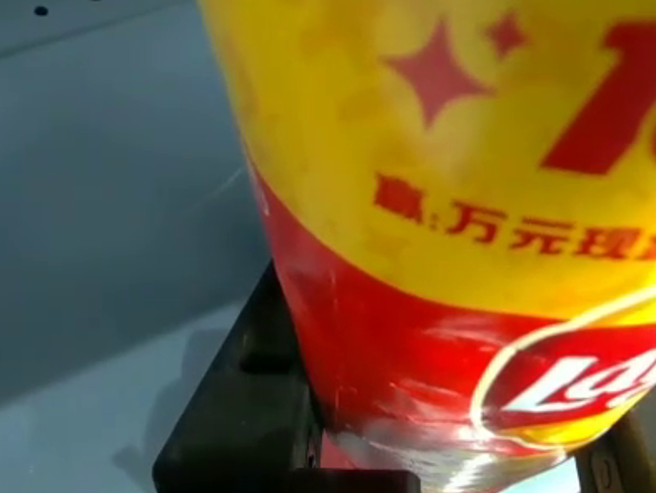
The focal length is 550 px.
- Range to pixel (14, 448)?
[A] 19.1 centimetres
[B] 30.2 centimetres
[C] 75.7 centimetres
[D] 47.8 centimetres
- [A] 19.1 centimetres
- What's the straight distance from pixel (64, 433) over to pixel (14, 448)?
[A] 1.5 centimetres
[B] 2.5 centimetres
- [A] 1.5 centimetres
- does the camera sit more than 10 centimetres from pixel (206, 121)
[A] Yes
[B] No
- [A] Yes
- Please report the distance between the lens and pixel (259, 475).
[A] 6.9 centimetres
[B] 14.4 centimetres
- [A] 6.9 centimetres
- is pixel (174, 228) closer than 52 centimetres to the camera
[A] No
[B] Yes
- [B] Yes
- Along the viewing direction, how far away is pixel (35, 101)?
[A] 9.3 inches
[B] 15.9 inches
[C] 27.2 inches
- [A] 9.3 inches
